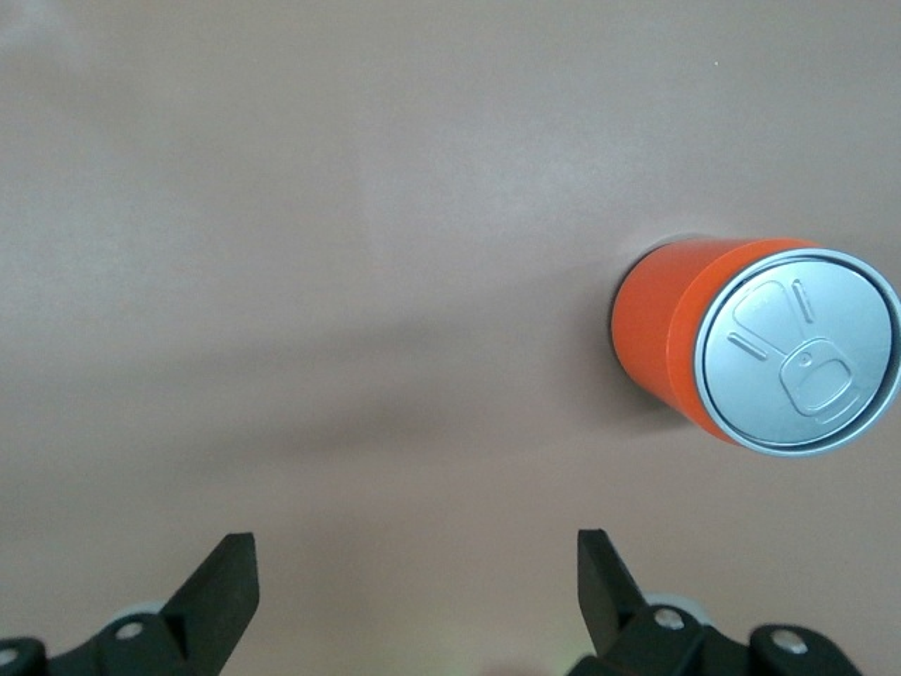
Operator: Tell the distance of the fingers tips to the orange can. Report lengths in millimetres. Leave out the unit.
Robot: 367
